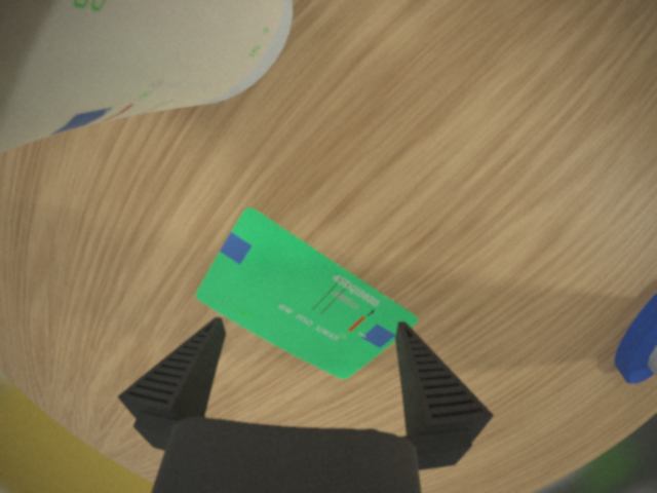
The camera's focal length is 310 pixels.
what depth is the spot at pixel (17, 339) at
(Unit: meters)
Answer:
Roughly 0.180 m from the viewpoint.
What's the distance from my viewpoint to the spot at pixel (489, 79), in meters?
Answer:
Looks like 0.081 m.
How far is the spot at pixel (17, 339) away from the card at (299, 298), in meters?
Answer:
That's roughly 0.308 m.
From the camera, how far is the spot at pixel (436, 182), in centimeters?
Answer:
I'd estimate 9.9 cm.
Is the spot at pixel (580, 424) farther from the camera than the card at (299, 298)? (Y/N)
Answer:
Y
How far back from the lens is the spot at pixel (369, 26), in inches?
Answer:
Approximately 3.0 in.
